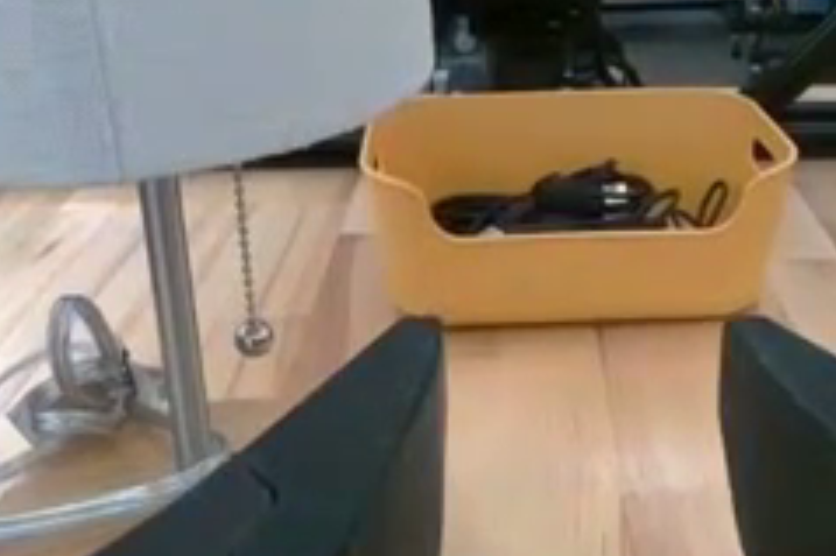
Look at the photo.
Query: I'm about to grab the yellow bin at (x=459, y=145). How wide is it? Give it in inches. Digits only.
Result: 7.4
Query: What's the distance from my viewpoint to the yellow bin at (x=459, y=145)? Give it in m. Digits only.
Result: 0.639
